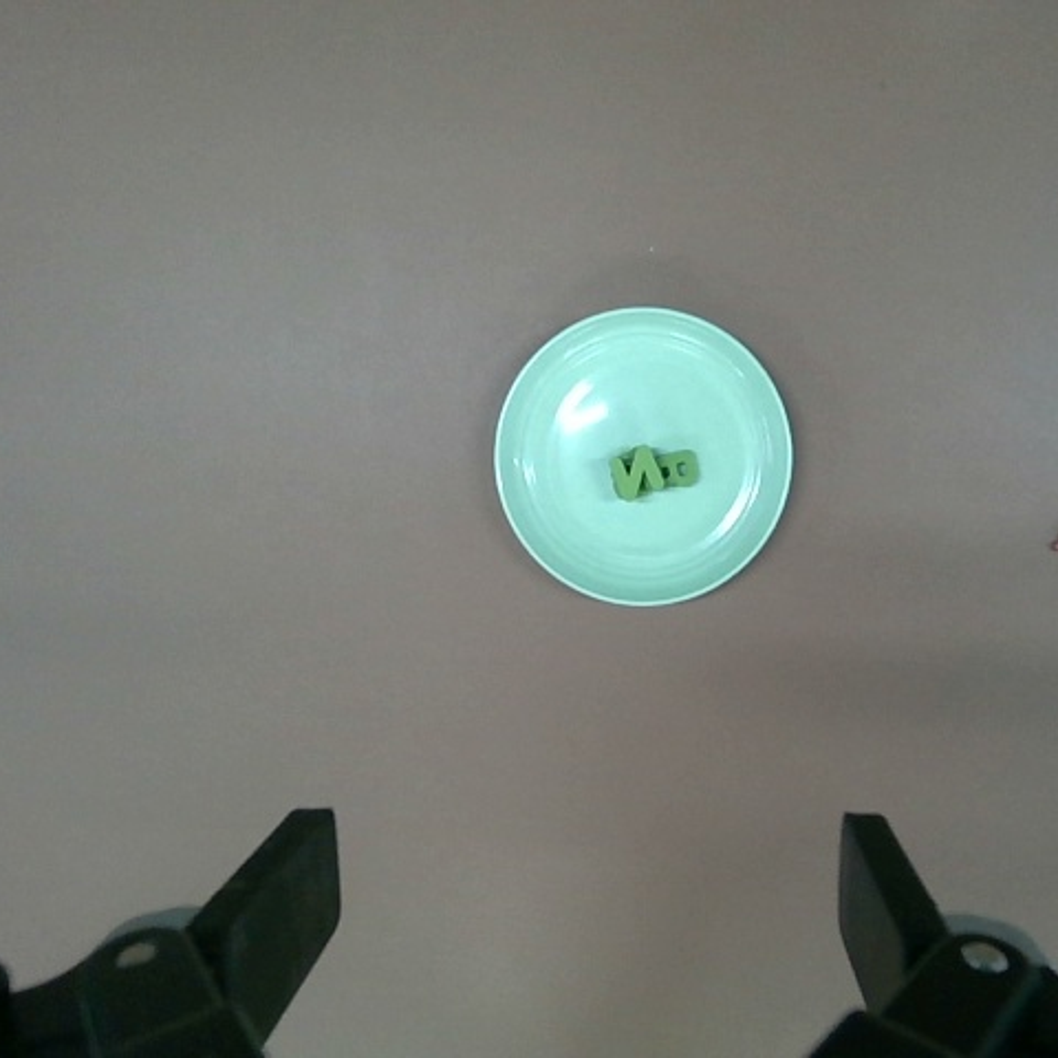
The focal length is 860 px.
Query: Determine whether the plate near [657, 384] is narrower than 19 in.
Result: Yep.
